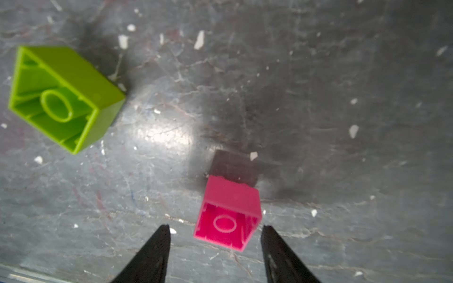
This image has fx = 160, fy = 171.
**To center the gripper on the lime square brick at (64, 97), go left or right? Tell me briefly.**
Going by the photo, left.

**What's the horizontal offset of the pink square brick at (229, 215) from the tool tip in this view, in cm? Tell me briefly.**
Just about 0.6 cm to the right.

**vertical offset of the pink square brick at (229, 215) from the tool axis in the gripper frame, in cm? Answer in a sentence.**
Offset is 1.0 cm up.

